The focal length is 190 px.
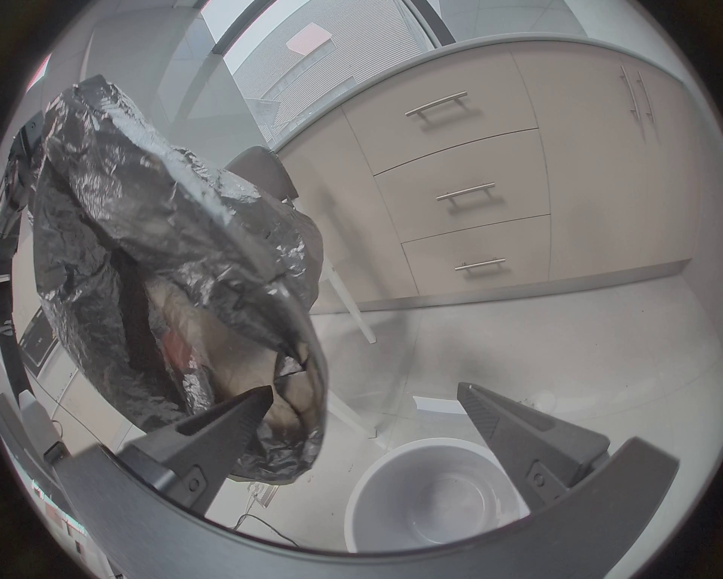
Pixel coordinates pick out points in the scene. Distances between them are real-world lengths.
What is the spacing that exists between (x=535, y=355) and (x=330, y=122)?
884mm

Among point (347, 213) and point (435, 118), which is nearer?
point (435, 118)

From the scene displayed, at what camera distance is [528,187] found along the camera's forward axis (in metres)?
0.360

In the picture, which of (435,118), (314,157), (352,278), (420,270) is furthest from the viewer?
(352,278)

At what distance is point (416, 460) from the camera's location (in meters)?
0.241

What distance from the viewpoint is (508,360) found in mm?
471

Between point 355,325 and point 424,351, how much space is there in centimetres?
38.1

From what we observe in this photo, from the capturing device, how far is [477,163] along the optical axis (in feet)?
1.258

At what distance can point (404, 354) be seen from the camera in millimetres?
674

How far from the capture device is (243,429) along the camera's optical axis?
2.41 inches

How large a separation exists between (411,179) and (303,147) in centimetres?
34.7

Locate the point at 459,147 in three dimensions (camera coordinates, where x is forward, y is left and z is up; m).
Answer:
(0.377, -0.235, 0.343)

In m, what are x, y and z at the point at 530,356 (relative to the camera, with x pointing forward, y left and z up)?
(0.441, -0.490, -0.191)

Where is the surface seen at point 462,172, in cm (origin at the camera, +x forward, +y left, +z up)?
(41.2, -25.4, 29.6)

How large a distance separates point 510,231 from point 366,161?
0.444 m

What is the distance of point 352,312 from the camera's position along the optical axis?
2.295ft

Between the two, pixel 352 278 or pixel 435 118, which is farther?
pixel 352 278

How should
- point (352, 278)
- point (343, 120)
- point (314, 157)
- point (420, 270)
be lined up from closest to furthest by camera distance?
point (343, 120) < point (314, 157) < point (420, 270) < point (352, 278)

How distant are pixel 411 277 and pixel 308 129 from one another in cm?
58.6

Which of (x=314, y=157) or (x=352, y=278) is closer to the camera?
(x=314, y=157)

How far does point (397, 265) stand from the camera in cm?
67.2

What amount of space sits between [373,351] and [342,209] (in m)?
0.536

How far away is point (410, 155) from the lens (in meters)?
0.434
